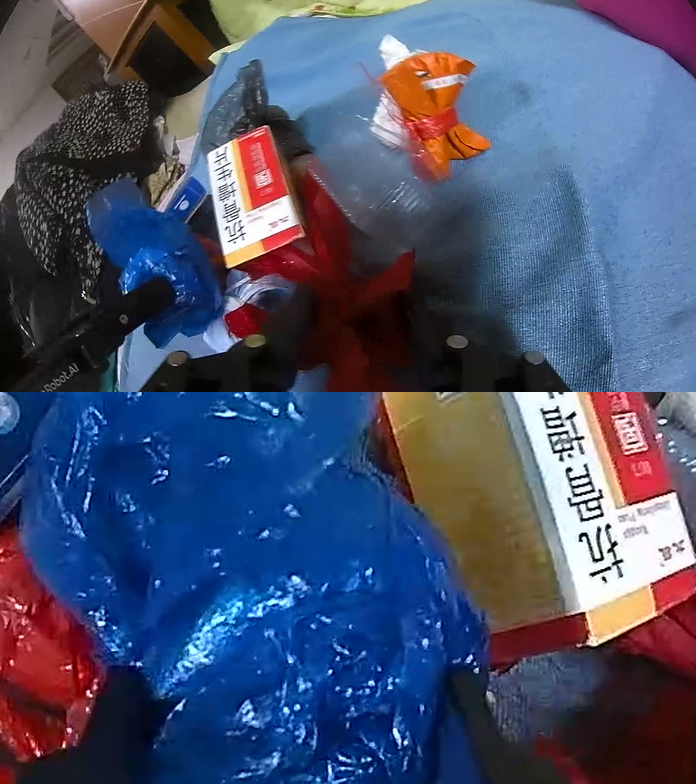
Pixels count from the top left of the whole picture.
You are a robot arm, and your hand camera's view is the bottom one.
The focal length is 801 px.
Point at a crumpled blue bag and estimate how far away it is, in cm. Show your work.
Position in the image: (244, 502)
Edges: (94, 639), (442, 541)
Size in the image = √((442 − 94)² + (639 − 541)²) = 362 px
Real size ≈ 5.9 cm
Distance from the camera = focal length × real size ÷ size in the image = 801 × 5.9 ÷ 362 = 13.1 cm
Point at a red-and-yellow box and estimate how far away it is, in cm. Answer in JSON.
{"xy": [537, 456], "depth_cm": 15.8}
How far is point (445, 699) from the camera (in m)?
0.115
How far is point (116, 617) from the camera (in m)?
0.125
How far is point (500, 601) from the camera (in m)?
0.167
